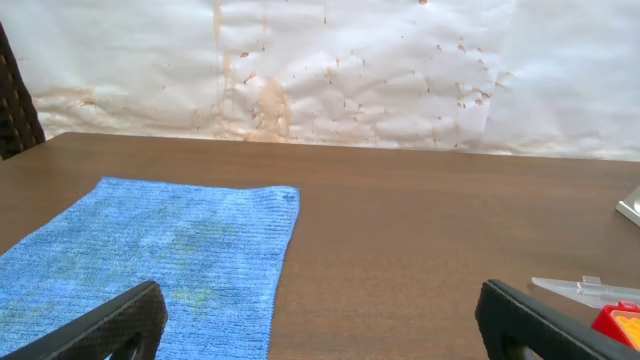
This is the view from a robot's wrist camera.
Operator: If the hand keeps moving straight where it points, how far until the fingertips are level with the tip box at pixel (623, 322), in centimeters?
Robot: about 10.0 cm
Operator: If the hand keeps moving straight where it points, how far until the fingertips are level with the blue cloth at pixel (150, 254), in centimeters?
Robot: about 19.0 cm
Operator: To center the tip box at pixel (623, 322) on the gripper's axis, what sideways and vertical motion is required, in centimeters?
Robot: right by 21.0 cm, down by 11.4 cm
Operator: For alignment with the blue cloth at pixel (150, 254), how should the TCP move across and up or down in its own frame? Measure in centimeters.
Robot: left by 18.6 cm, down by 14.9 cm
